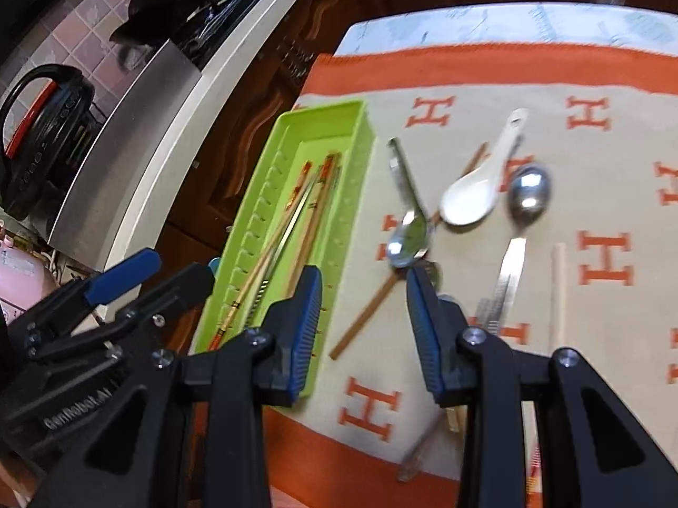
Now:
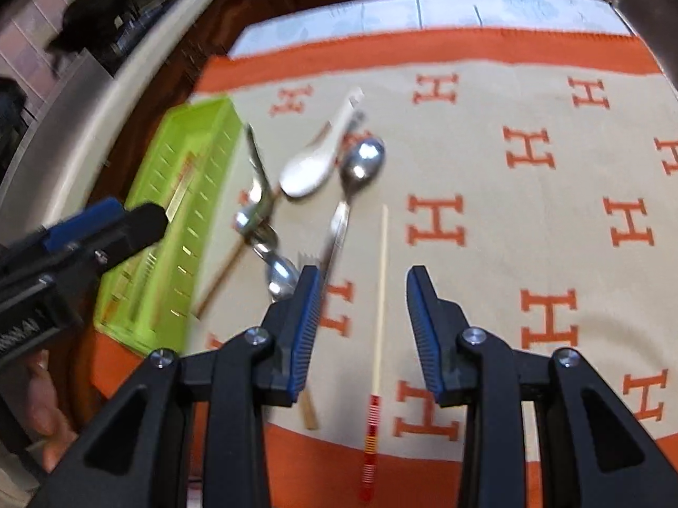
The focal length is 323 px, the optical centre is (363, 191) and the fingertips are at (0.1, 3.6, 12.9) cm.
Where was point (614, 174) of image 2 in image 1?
out of view
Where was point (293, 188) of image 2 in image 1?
[461, 218]
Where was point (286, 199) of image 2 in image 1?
[445, 228]
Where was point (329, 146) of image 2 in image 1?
[494, 172]
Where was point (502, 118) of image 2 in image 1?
[652, 151]
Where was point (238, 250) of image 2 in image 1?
[387, 284]
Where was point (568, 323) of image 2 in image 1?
out of view
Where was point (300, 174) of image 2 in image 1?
[464, 202]
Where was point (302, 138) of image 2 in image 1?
[454, 157]
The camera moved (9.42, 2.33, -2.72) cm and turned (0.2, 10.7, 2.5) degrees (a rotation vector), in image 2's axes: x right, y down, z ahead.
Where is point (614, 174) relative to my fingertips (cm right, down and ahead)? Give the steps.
Same point in image 1: out of view, so can't triangulate
Depth ≈ 22.6 cm
Right of the camera ≈ 22.7 cm
Down from the camera ≈ -1.5 cm
Offset = (right, down, depth) - fingertips = (22.7, -1.5, 22.6) - (0.1, 3.6, 12.9) = (22.6, -5.1, 9.7) cm
Would the fingertips close on that exact spot? no
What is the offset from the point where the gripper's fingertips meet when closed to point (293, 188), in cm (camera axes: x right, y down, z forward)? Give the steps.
Same point in image 1: (461, 218)
Lens distortion: small
Corrected for the turn = (461, 218) rotated by (-0.2, -10.7, -2.5) degrees = (399, 215)
Shift in x = 399 - 293 = 106 px
Pixels from centre = 399 - 363 = 36 px
Depth = (focal length × move right - pixels from centre × move ahead) / shift = (323 × 9.42 - 36 × (-2.72)) / 106 = (3042.66 - (-97.92)) / 106 = 3140.58 / 106 = 29.6 cm
Right of the camera = (x - centre x) × depth / focal length = (293 - 363) × 29.6 / 323 = -6.4 cm
Down from the camera = (y - centre y) × depth / focal length = (188 - 191) × 29.6 / 323 = -0.3 cm
Offset = (right, down, depth) - fingertips = (-6.4, -0.3, 29.6) - (0.1, 3.6, 12.9) = (-6.5, -3.9, 16.7) cm
Would the fingertips close on that exact spot? no
